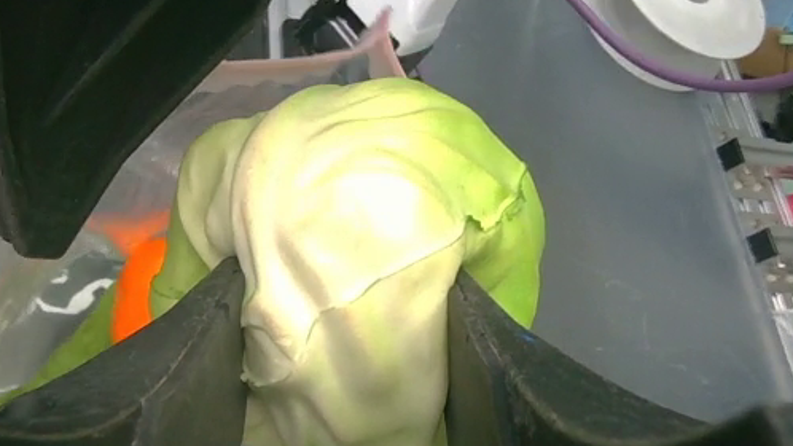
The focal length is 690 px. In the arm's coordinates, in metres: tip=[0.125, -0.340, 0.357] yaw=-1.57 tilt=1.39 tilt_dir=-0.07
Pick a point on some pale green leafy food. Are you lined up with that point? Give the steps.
Pale green leafy food: at (360, 219)
Where the gripper would land, going straight down: (344, 274)
Gap right in the picture ~ -0.008 m, ignoring height (the point only appears right of the landing spot because of the viewpoint)
Gap up in the picture ~ 0.000 m
Picture right, in the arm's axes = (cos(yaw), sin(yaw)) = (cos(-1.57), sin(-1.57)) = (0.001, -1.000)
Picture up, in the arm's axes = (-sin(yaw), cos(yaw)) = (1.000, 0.001)
Move = gap right * picture right + gap up * picture up = -0.008 * (0.001, -1.000) + 0.000 * (1.000, 0.001) = (0.000, 0.008) m
Goal = tip + move = (0.125, -0.340) + (0.000, 0.008) = (0.125, -0.332) m
Length of the move = sqrt(0.000**2 + 0.008**2) = 0.008 m
Lined up (within 0.02 m)? 0.008 < 0.02, so yes
